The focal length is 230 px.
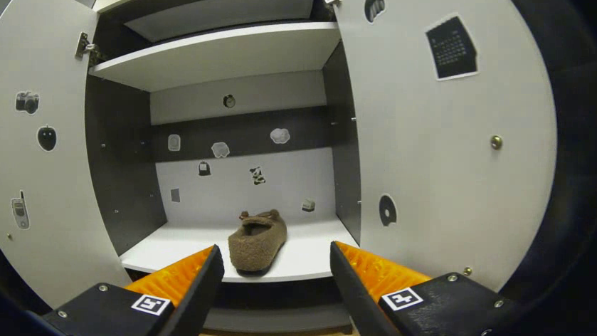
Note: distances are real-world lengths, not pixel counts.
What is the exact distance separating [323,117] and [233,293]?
2.008 ft

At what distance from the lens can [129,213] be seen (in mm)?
425

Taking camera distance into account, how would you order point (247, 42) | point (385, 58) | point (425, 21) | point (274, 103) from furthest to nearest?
1. point (274, 103)
2. point (247, 42)
3. point (385, 58)
4. point (425, 21)

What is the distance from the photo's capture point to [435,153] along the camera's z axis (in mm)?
153

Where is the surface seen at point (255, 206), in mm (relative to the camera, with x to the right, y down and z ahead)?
(-118, 125, 629)

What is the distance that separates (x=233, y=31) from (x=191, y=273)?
15.33 inches

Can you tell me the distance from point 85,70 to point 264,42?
0.371 m

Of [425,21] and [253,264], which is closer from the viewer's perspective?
[425,21]

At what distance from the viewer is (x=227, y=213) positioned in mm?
625

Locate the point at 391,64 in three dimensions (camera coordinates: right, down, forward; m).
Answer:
(0.094, -0.108, 0.185)

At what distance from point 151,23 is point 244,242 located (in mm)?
625

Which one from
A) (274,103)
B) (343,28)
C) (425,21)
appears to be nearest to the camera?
(425,21)

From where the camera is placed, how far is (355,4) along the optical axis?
207 mm

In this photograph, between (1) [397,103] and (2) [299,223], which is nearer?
(1) [397,103]

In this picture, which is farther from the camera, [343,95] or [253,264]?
[343,95]

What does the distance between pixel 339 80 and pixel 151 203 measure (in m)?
0.599

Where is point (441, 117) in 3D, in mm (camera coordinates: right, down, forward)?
(105, -36, 138)

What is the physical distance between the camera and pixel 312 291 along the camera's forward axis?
53.5 centimetres

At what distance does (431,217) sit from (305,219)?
0.494m

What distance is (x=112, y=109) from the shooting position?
37.1cm

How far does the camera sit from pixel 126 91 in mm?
420

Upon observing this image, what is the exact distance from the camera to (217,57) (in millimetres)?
392

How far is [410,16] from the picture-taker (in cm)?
12.7
